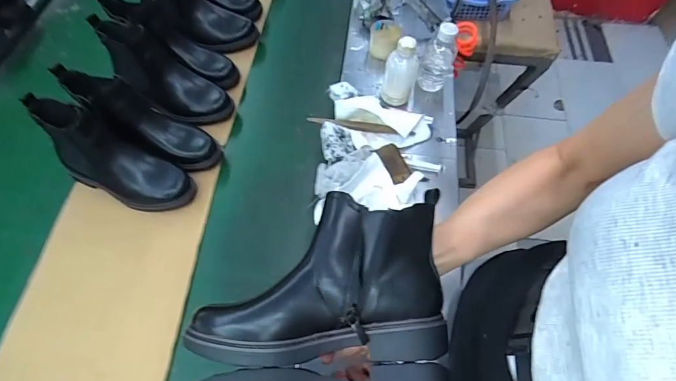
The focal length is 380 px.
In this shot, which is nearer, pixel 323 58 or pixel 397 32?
pixel 397 32

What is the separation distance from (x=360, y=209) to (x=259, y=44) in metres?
0.656

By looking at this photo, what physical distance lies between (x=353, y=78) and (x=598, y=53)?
79.48 inches

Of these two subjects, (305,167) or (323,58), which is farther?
(323,58)

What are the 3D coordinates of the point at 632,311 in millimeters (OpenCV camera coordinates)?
(158, 65, 205)

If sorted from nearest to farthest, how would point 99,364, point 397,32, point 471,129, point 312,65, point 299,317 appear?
point 299,317 < point 99,364 < point 397,32 < point 312,65 < point 471,129

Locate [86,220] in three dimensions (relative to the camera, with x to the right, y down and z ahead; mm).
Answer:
(-427, 51, 643)

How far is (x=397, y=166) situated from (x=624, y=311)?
0.468 metres

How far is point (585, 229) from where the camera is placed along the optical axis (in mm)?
248

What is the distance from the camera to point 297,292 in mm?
351

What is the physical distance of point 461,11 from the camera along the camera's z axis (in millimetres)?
940

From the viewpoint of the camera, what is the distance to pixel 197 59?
0.794 metres

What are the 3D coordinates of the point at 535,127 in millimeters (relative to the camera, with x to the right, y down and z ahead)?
(953, -301, 1844)

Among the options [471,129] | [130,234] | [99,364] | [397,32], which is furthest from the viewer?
[471,129]

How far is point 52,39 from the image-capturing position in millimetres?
937

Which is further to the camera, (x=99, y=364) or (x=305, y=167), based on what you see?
(x=305, y=167)

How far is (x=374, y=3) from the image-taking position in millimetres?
860

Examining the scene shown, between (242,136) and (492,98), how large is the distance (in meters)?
0.905

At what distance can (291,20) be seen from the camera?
98.9 centimetres

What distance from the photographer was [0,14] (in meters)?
0.857

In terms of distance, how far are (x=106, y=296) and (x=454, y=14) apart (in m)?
0.947

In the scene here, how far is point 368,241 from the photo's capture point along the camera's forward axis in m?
0.366

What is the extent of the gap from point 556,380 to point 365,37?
79.2cm
